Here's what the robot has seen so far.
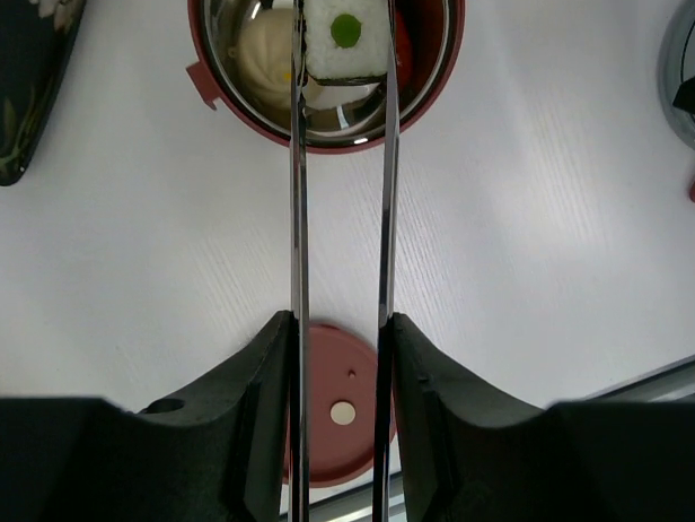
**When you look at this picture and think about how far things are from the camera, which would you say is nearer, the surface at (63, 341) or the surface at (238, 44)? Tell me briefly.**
The surface at (238, 44), I think.

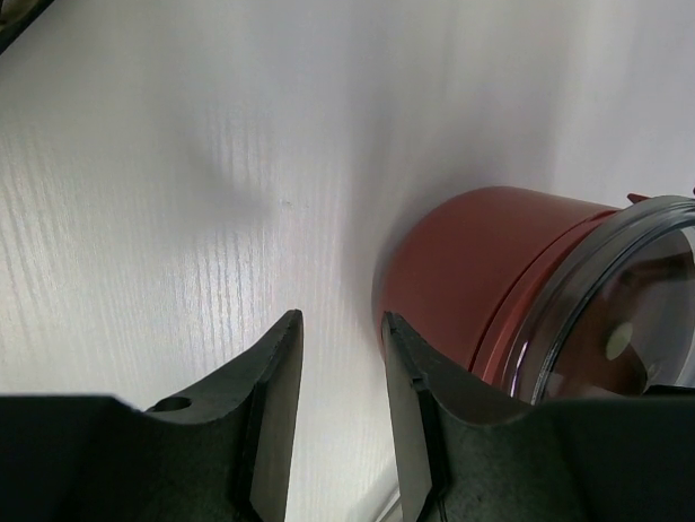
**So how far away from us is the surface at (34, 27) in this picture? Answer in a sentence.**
It's 157mm away.

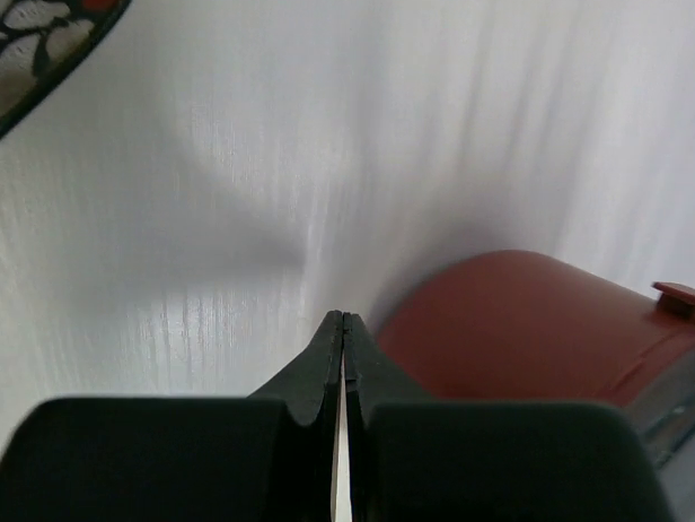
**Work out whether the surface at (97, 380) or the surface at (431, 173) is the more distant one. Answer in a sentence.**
The surface at (431, 173) sits farther back.

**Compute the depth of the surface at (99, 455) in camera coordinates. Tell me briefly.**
Maybe 31mm.

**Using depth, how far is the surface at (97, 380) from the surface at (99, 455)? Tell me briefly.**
133mm

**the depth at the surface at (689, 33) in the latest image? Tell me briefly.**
Roughly 235mm from the viewpoint.

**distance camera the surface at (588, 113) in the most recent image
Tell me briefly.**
218mm.

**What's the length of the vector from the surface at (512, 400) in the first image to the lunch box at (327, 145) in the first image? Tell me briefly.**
About 191mm.

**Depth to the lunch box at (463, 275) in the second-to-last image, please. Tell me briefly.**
Looks like 193mm.

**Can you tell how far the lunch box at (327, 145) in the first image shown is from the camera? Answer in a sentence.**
I'd estimate 242mm.

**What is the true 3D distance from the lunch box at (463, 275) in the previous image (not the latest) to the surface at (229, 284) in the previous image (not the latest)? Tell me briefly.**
Estimated: 111mm.

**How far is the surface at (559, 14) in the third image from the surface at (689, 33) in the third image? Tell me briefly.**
roughly 109mm

